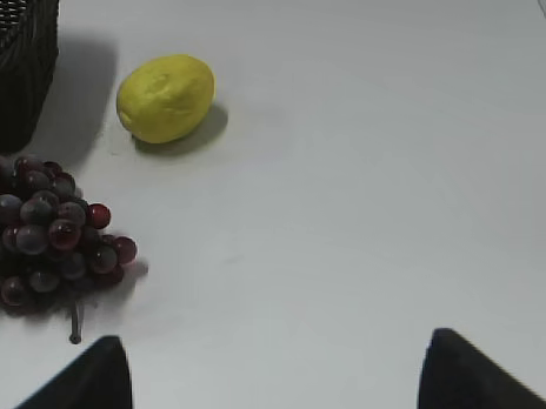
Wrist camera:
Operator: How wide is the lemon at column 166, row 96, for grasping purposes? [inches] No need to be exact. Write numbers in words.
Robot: three inches
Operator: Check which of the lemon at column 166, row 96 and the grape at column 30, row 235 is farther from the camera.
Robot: the lemon
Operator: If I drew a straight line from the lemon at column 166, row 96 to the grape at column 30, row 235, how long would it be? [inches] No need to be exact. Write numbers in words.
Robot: six inches
